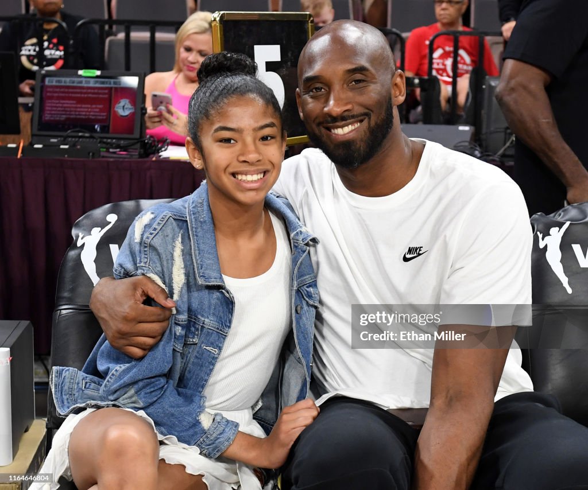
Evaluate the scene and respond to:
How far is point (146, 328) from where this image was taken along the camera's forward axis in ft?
5.44

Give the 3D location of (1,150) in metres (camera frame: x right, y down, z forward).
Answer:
(-1.26, -0.41, 3.41)

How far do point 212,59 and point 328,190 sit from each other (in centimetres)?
42

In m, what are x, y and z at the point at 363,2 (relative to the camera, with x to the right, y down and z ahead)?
(0.55, -1.93, 6.28)

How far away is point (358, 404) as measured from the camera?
1751mm

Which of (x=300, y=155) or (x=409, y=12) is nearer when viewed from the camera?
(x=300, y=155)

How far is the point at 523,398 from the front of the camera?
1.80 metres

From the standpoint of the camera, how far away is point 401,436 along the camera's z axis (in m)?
1.69

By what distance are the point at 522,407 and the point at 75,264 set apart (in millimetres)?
1182

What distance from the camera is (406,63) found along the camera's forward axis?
548 centimetres

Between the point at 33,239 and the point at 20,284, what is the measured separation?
189mm

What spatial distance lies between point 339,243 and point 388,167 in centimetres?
22

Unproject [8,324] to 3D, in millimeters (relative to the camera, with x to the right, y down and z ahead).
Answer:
(-777, 216, 2154)

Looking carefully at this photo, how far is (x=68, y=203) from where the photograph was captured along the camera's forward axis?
324 cm

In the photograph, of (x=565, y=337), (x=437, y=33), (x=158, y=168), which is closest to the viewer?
(x=565, y=337)

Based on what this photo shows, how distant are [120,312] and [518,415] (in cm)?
88

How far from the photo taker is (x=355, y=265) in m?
1.86

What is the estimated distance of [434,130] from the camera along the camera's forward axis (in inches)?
145

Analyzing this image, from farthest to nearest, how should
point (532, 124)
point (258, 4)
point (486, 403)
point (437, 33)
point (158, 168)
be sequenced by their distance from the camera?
point (258, 4) > point (437, 33) > point (158, 168) > point (532, 124) > point (486, 403)

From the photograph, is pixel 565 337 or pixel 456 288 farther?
pixel 565 337

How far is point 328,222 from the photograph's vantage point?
192 centimetres

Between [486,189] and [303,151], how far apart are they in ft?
1.95

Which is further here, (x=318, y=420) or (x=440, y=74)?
(x=440, y=74)
